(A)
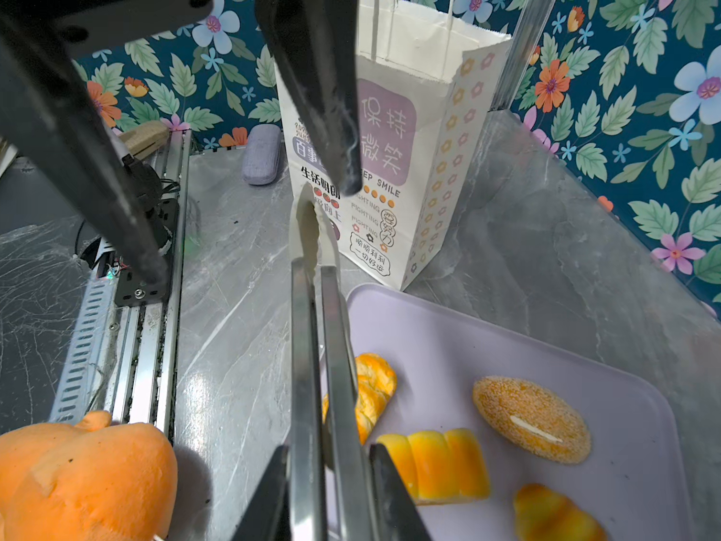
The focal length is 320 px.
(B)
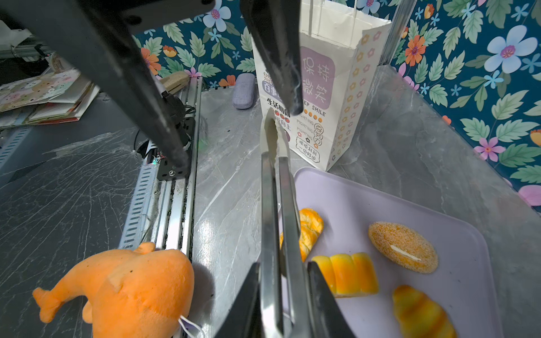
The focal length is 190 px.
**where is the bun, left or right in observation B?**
right

